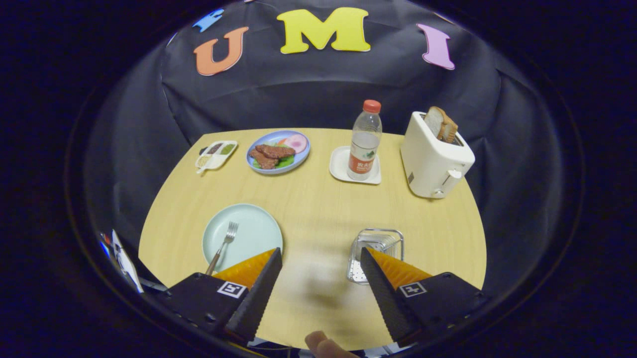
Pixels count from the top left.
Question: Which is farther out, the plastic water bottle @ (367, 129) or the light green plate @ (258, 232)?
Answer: the light green plate

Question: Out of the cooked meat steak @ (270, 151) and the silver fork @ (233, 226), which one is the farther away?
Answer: the cooked meat steak

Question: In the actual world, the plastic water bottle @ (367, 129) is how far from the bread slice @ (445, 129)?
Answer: 0.20 m

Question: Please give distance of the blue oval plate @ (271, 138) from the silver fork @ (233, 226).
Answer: 0.37 m

